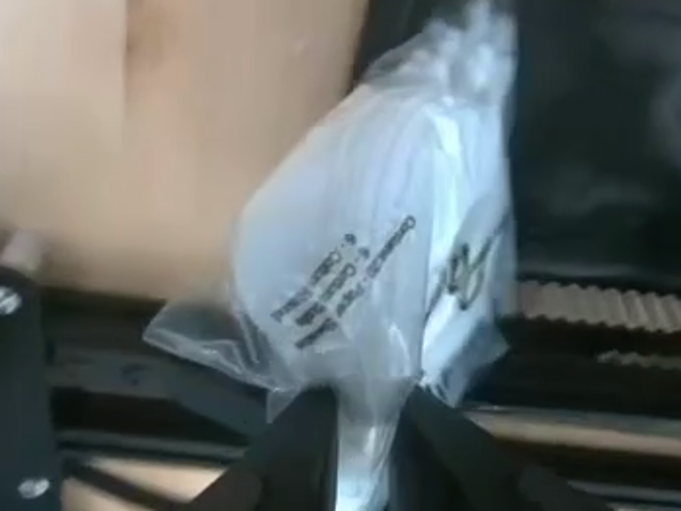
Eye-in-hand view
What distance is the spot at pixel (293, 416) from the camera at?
Approximately 3.4 in
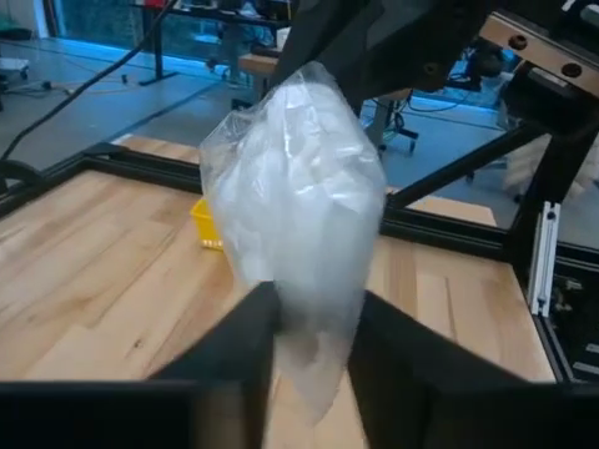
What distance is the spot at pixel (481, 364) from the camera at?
Approximately 2.6 in
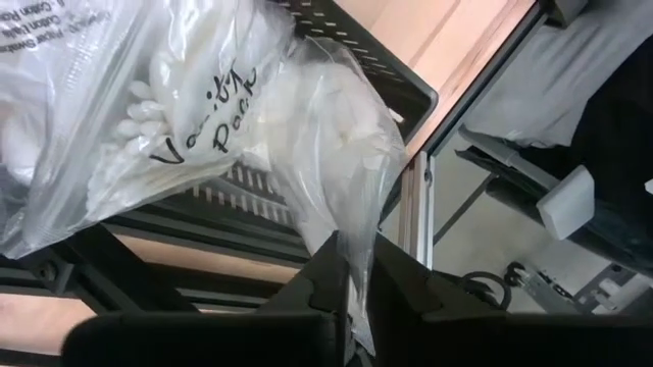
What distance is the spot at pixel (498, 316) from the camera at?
Approximately 1.5 in
